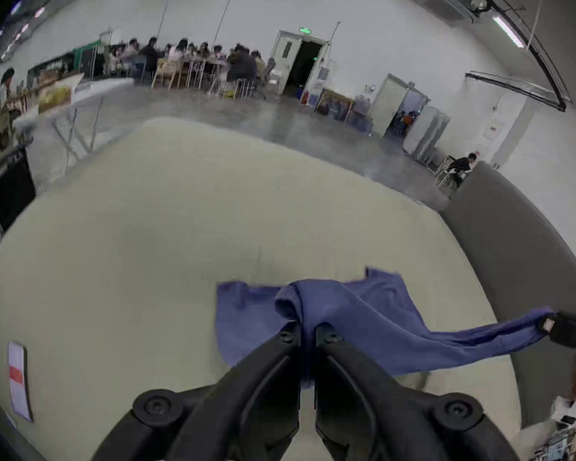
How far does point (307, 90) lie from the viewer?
5521 millimetres

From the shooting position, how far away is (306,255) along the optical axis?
1.855 ft

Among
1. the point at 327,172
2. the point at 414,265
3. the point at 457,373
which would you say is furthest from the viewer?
the point at 327,172

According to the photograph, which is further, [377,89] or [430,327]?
[377,89]

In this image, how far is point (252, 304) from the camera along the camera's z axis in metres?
0.41

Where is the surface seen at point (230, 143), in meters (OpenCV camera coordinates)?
(-0.289, -0.424, 0.950)

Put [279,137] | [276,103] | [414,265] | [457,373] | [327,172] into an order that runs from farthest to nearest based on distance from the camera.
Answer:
[276,103], [279,137], [327,172], [414,265], [457,373]

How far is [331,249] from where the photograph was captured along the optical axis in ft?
2.00

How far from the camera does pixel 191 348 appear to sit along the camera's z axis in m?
0.32

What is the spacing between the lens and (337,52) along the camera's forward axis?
15.331ft

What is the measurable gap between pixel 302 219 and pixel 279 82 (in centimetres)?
674.6

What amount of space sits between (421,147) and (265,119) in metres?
5.00

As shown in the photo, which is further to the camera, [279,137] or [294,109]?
[294,109]

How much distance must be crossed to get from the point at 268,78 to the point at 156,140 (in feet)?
16.92

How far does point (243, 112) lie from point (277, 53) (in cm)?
385.1

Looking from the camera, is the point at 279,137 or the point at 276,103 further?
the point at 276,103

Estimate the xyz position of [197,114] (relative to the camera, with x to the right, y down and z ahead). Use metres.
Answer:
(-1.355, -1.693, 2.606)

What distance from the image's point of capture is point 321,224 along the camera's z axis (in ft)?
2.24

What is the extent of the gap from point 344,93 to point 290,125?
3.60 metres

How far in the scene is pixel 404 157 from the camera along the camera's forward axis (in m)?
5.17

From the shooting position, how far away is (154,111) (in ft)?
7.70

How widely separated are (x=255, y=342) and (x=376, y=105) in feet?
24.23

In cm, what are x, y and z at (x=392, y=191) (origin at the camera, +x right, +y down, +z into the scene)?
(63.5, -24.6, 116.4)
